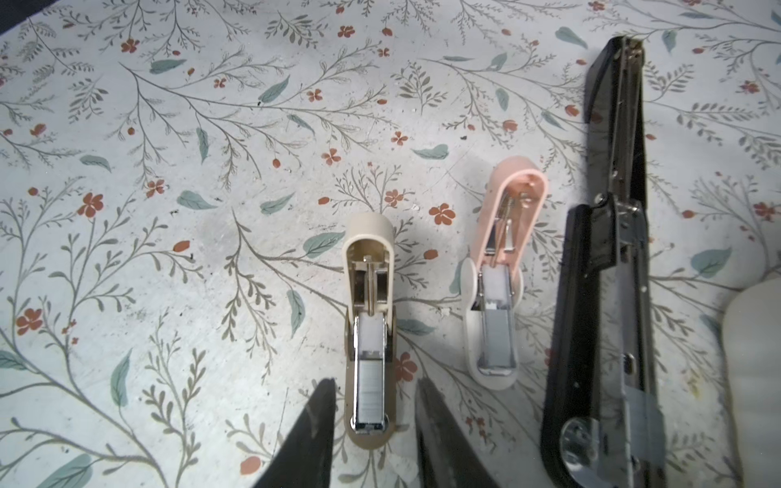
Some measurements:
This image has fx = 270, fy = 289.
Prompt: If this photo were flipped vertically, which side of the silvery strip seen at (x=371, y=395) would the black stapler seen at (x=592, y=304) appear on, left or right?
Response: right

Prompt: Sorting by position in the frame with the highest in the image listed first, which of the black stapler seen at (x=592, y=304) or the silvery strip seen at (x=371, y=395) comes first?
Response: the black stapler

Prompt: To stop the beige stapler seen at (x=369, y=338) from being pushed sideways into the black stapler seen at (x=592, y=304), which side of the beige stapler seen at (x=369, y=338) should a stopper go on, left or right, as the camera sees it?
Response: right

